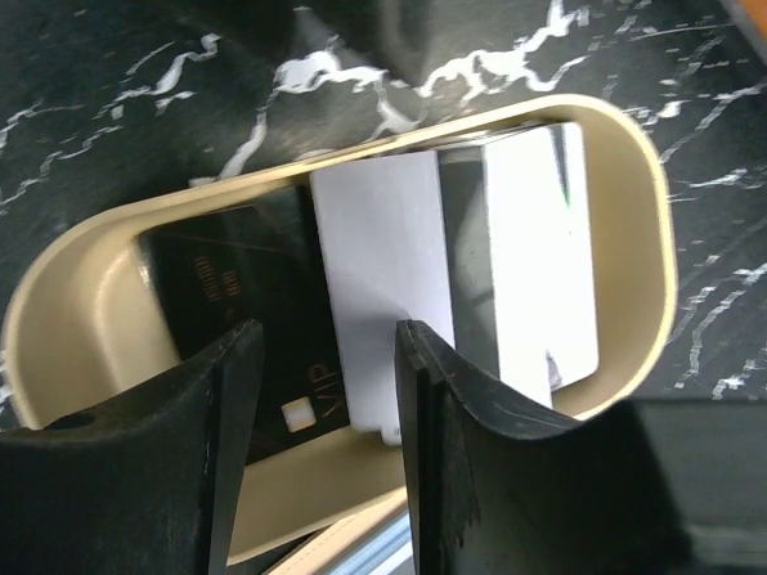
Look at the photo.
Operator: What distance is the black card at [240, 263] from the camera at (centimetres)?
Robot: 16.0 centimeters.
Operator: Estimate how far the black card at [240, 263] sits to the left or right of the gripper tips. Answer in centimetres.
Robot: Left 2.8 centimeters.
